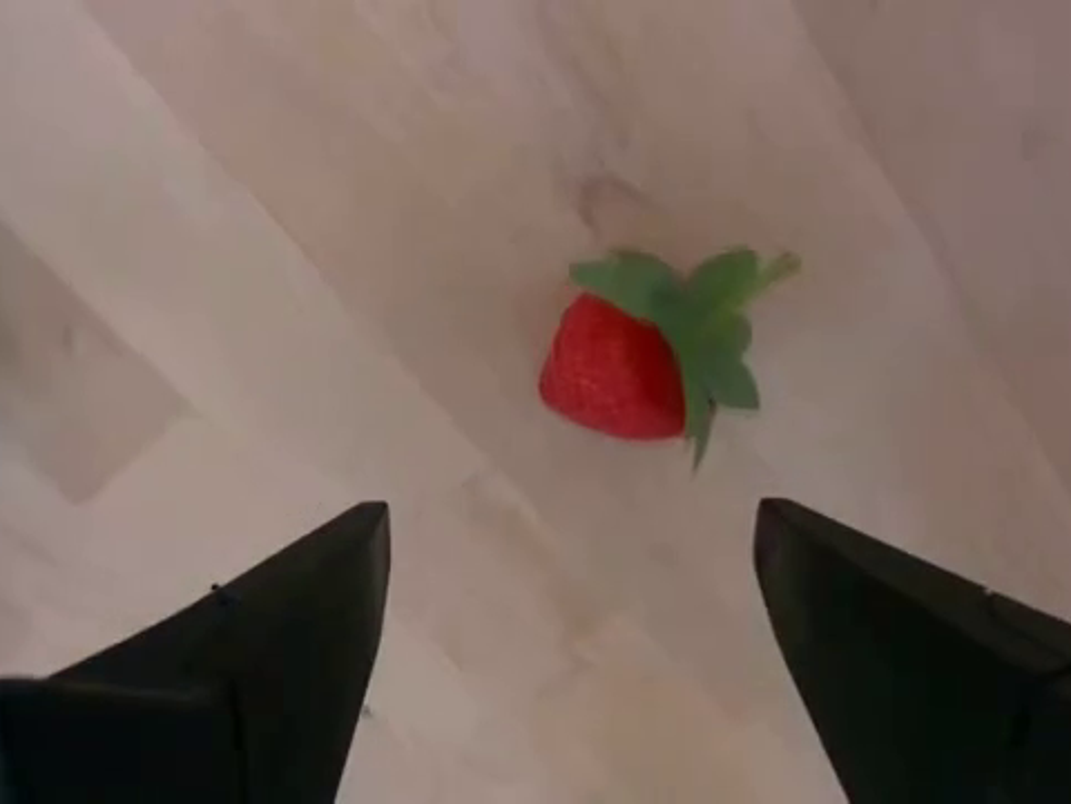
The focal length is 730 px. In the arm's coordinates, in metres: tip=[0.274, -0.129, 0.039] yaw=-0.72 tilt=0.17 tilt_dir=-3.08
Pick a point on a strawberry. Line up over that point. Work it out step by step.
Strawberry: pixel (643, 367)
Going straight down, the gripper lands at: (576, 445)
Gap right in the picture ≈ 0.010 m
Gap up in the picture ≈ 0.018 m
Picture right, in the arm's axes = (cos(yaw), sin(yaw)) = (cos(-0.72), sin(-0.72)) = (0.752, -0.659)
Picture up, in the arm's axes = (-sin(yaw), cos(yaw)) = (0.659, 0.752)
Move = gap right × picture right + gap up × picture up = 0.010 × (0.752, -0.659) + 0.018 × (0.659, 0.752) = (0.019, 0.007) m
Goal = tip + move = (0.274, -0.129) + (0.019, 0.007) = (0.293, -0.122) m
Distance to move = √(0.019² + 0.007²) = 0.02025 m
Lined up to begin with (within 0.02 m)? 0.02025 ≥ 0.02, so no
